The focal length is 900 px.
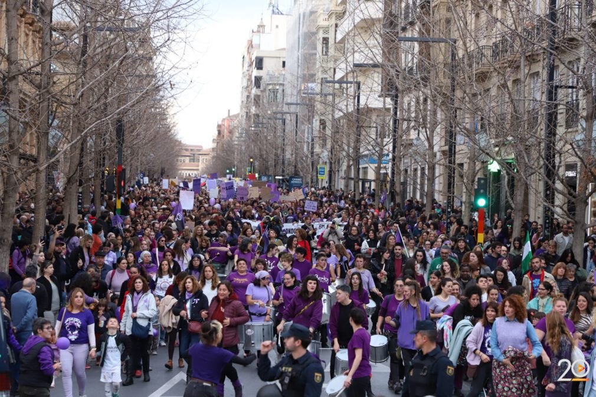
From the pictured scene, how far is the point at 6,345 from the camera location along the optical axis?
7992 millimetres

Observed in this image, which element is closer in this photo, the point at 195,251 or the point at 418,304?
the point at 418,304

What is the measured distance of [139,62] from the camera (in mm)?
19141

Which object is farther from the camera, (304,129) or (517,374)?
(304,129)

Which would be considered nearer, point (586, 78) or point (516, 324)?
point (516, 324)

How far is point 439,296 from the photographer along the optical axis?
36.1 ft

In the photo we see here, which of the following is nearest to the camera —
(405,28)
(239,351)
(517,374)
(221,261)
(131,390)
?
(517,374)

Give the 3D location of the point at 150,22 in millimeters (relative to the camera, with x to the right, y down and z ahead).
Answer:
(-2541, -3023, 15414)

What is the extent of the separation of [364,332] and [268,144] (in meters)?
66.7

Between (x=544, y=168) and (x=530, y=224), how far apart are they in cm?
243

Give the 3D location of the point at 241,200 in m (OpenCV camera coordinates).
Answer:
(-2.45, 0.08, 38.97)

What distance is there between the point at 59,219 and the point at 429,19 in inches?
456

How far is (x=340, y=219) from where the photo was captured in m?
27.5

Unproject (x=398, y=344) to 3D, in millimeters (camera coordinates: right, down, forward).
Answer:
(1162, 1683, 10352)

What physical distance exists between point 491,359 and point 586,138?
755 centimetres

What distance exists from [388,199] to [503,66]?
1201 cm

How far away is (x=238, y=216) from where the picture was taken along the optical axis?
27.1 metres

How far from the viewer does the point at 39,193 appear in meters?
15.6

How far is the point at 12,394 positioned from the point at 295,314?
348 cm

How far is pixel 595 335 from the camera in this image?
9.56 metres

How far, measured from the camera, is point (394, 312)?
1071 centimetres

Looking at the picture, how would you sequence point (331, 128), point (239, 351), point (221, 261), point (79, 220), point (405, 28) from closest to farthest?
1. point (239, 351)
2. point (221, 261)
3. point (79, 220)
4. point (405, 28)
5. point (331, 128)

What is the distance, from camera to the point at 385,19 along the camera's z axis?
3167cm
